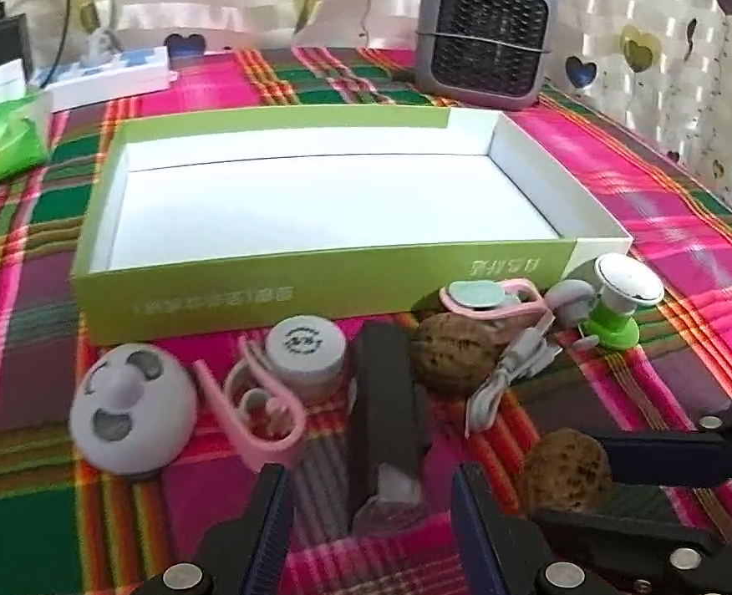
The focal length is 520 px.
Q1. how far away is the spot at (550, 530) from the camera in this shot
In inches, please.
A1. 4.8

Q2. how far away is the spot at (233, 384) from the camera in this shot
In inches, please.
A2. 6.4

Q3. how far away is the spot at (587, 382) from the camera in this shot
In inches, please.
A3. 7.7

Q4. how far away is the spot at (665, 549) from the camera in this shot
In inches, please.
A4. 3.9

